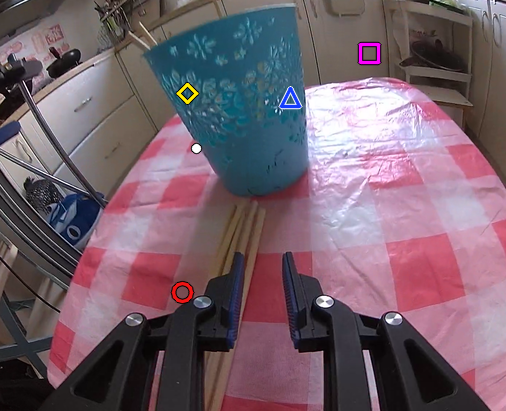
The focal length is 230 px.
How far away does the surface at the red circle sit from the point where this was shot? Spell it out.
seventeen centimetres
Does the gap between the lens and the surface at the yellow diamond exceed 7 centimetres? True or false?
true
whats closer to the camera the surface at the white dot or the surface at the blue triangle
the surface at the blue triangle
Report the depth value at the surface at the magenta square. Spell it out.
seventy-nine centimetres
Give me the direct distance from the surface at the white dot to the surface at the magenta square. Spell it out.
one hundred two centimetres
